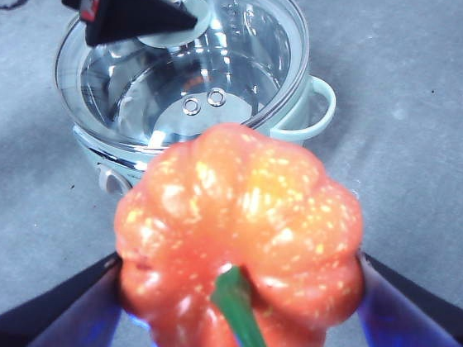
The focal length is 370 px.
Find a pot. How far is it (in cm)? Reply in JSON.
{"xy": [304, 113], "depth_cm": 35.2}
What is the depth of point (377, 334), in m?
0.12
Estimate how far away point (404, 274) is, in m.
0.37
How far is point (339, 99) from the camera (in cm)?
48.7
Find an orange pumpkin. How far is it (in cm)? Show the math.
Pixel: (241, 230)
Edges: (121, 257), (360, 237)
Apparent span = √((360 - 121)² + (257 - 237)²) = 240 px
Real span ≈ 7.2 cm
Distance from the camera = focal length × real span / apparent span = 370 × 7.2 / 240 = 11.1 cm
